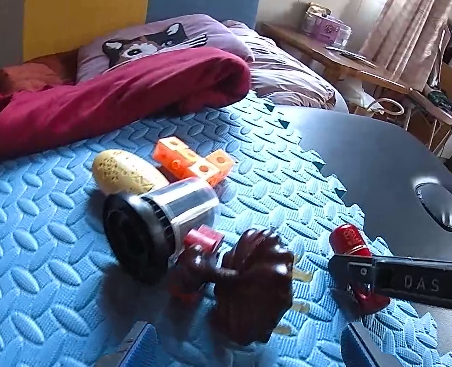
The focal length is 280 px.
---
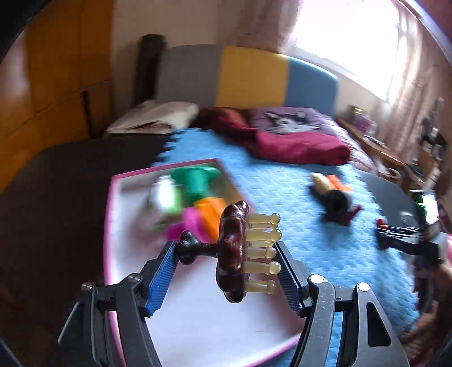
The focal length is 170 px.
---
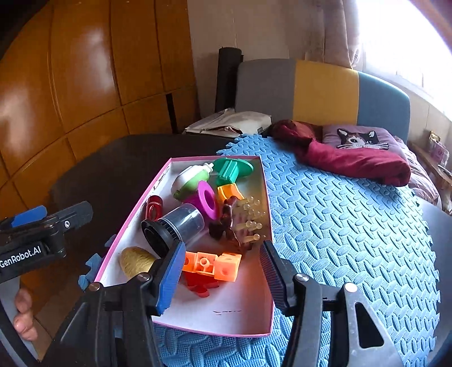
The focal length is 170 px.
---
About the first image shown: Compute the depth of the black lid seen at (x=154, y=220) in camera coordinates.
14.2 cm
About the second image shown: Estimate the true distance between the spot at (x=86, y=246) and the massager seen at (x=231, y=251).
24.0 cm
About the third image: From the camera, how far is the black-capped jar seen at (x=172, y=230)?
18.2 cm
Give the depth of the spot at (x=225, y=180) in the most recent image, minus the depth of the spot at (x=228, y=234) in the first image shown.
6.1 cm
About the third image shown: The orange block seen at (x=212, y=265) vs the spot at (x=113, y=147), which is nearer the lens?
The orange block seen at (x=212, y=265)
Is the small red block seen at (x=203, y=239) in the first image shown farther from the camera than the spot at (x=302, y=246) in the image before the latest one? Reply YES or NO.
NO
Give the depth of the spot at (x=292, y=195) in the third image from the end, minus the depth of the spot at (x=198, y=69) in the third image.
-92.4 cm
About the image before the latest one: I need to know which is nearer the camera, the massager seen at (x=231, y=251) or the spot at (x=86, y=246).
The massager seen at (x=231, y=251)
